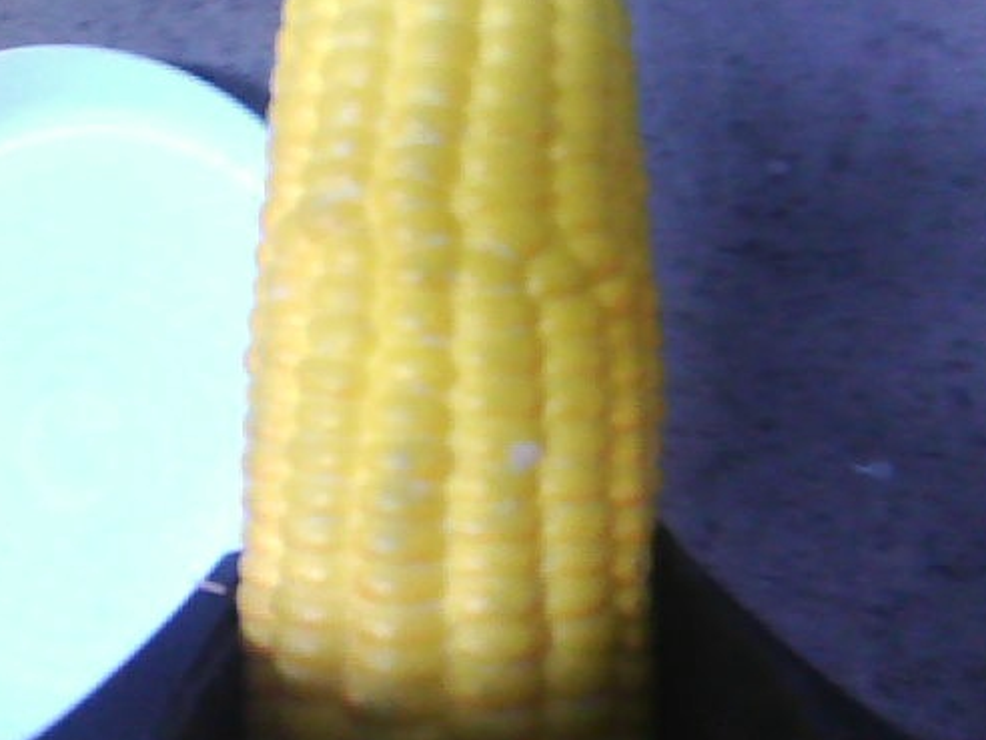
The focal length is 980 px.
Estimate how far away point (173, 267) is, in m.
0.230
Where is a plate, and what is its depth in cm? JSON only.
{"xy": [27, 233], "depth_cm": 24.3}
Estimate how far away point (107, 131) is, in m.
0.234
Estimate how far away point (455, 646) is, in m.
0.083
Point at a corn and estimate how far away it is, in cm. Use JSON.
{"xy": [453, 361], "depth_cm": 8.7}
